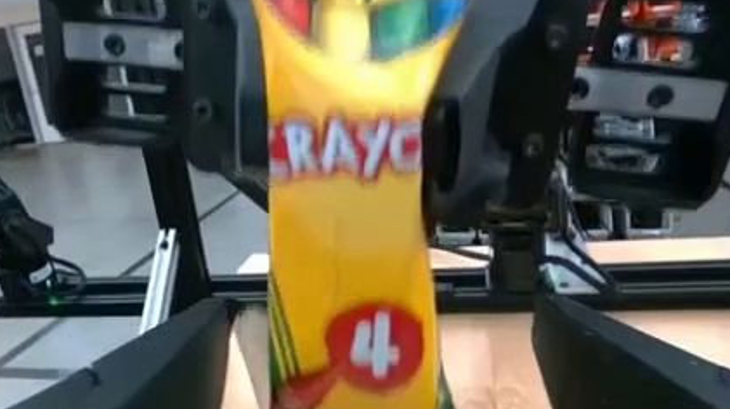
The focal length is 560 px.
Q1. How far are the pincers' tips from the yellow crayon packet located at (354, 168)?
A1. That's about 38 mm.

